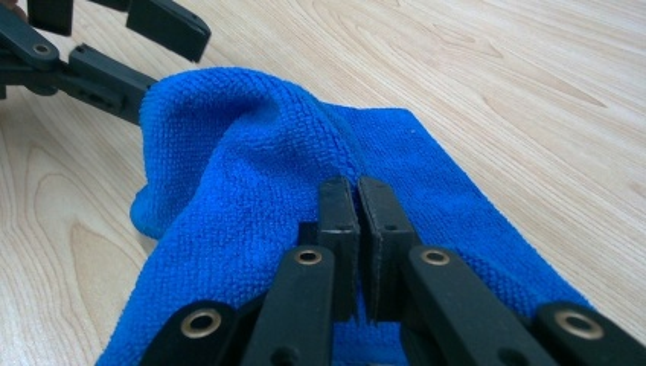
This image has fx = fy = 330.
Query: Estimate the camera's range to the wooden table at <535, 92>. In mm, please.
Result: About 217 millimeters
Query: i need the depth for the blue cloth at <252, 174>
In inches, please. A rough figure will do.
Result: About 5 inches
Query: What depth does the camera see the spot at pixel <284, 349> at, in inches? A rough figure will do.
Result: About 2 inches
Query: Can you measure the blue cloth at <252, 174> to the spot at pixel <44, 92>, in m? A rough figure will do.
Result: About 0.10 meters
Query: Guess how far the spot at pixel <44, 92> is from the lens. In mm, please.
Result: About 134 millimeters
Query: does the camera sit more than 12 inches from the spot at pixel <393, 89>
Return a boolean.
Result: False
